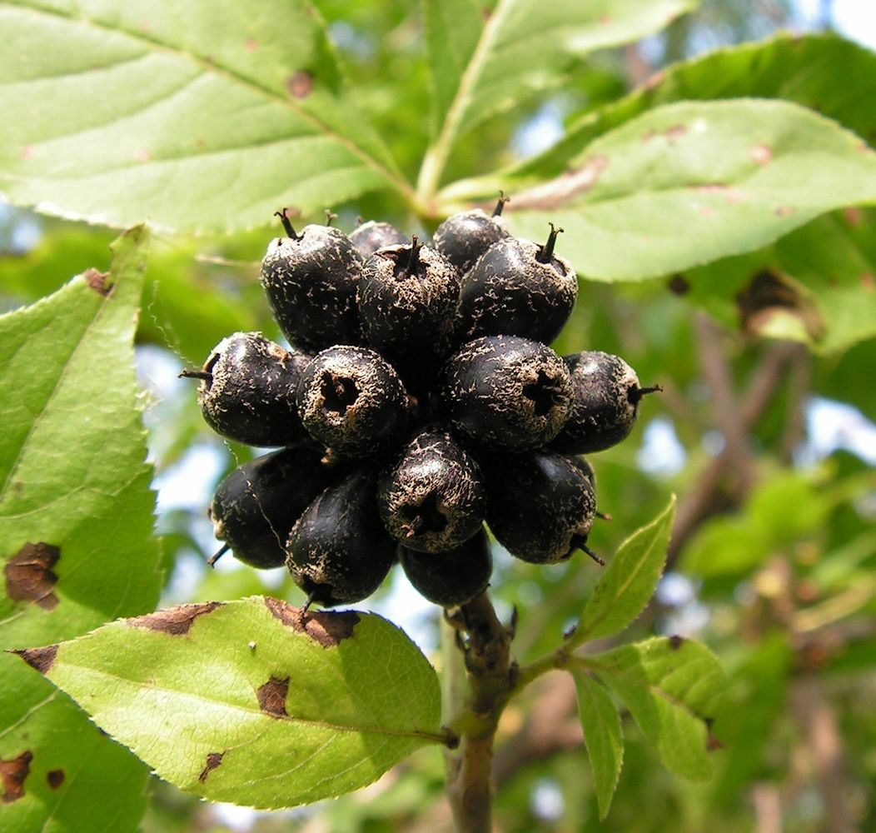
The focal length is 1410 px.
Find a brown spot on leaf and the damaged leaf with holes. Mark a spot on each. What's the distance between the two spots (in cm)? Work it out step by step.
Brown spot on leaf: at (316, 622), depth ≈ 12.6 cm
Damaged leaf with holes: at (252, 698), depth ≈ 12.3 cm
Offset in the image plane ≈ 0.8 cm
Depth offset = 12.6 − 12.3 = 0.3 cm
Distance = √(offset in the image plane² + depth offset²) = √(0.8² + 0.3²) = 0.9 cm
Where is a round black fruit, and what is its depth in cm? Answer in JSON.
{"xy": [410, 307], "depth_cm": 12.4}
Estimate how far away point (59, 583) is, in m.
0.134
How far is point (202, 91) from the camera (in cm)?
16.9
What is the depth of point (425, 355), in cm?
13.0
